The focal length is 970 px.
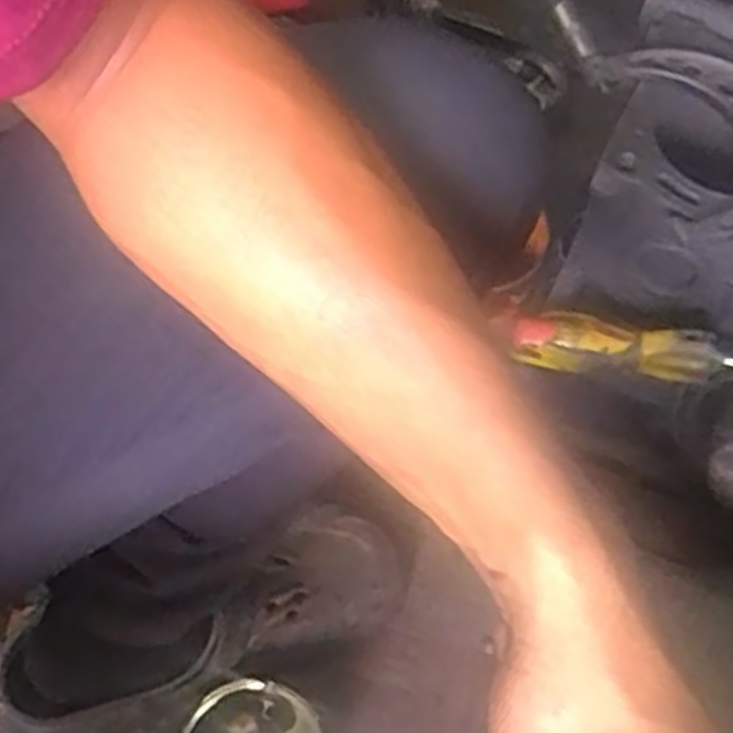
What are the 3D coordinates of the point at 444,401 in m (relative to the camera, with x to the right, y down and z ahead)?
(0.023, 0.010, 0.280)

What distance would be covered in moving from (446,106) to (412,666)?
42.5 cm

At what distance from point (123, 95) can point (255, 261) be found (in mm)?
66

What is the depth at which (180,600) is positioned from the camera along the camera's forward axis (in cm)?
53.4

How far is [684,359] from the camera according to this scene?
1.802 ft

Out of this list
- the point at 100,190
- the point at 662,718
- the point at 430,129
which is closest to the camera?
the point at 662,718

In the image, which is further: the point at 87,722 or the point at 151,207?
the point at 87,722

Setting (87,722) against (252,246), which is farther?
(87,722)

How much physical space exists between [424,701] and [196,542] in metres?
0.24

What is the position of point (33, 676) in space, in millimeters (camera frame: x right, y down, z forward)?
(-206, 192, 604)

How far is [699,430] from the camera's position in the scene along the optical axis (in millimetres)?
635

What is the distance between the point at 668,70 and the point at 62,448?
1.303ft

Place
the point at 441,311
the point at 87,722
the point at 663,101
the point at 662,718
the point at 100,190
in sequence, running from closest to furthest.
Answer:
the point at 662,718 < the point at 441,311 < the point at 100,190 < the point at 663,101 < the point at 87,722

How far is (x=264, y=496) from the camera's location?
0.48 m

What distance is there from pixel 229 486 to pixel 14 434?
12.3cm

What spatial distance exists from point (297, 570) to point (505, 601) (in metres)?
0.38

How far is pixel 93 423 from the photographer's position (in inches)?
15.06

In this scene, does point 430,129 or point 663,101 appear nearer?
point 430,129

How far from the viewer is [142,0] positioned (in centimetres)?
29.3

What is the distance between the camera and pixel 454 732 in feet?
2.09

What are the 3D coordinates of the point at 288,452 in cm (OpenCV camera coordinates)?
(-3.8, 4.2, 46.9)

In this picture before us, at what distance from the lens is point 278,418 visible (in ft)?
1.27

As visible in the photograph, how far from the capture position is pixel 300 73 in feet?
0.99
